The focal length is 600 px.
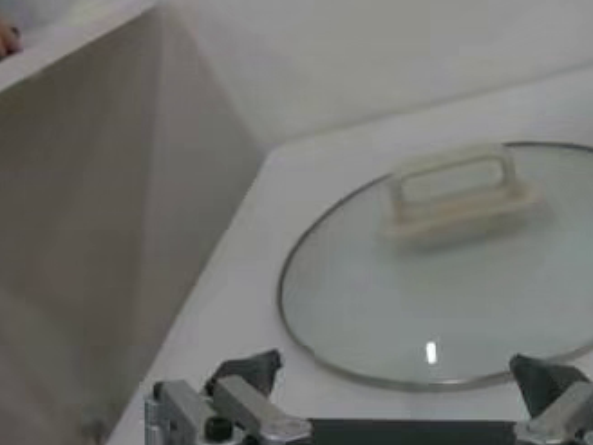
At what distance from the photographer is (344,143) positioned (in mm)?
649

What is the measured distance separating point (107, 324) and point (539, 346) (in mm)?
756

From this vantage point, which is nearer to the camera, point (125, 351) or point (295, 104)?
point (295, 104)

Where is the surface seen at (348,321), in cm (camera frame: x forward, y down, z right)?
(37.8, 6.2, 3.4)

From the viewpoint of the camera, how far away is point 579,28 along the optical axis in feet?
1.901

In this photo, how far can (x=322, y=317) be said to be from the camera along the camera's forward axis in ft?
1.275

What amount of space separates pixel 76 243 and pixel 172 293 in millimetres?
146

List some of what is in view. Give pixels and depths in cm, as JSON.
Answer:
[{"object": "cover", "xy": [480, 270], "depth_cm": 37.6}]

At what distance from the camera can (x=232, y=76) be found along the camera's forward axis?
2.275 feet

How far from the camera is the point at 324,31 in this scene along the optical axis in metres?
0.643

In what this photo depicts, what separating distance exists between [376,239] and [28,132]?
20.94 inches

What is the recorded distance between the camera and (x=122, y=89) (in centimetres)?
72.9

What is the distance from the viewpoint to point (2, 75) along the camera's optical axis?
44.8cm

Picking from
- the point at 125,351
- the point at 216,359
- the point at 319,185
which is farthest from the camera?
the point at 125,351

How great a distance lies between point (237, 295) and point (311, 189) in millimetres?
160

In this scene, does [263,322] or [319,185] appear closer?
[263,322]

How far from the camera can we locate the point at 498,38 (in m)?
0.605

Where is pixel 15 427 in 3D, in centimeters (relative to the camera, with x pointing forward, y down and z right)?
(111.6, 36.1, -48.9)
